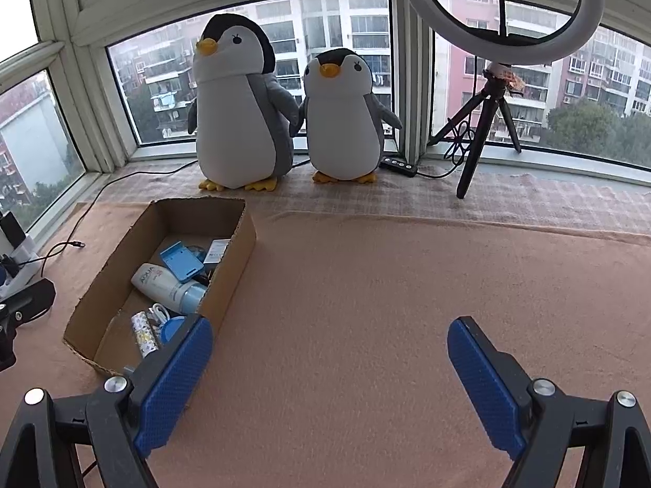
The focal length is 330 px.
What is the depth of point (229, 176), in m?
0.526
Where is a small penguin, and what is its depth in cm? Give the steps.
Position in the image: (341, 127)
Endpoints: (305, 119), (391, 112)
Apparent size = √((391 - 305)² + (119 - 112)²) = 86 px
Physical size ≈ 13.2 cm
Depth = focal length · physical size / apparent size = 330 · 13.2 / 86 = 50.7 cm
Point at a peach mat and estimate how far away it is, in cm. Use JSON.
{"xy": [406, 285], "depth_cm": 36.3}
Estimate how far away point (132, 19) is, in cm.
43.8
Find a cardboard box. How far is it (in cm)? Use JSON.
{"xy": [236, 264], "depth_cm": 37.2}
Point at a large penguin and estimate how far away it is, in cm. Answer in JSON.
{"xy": [236, 127], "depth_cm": 48.0}
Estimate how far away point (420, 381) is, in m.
0.274
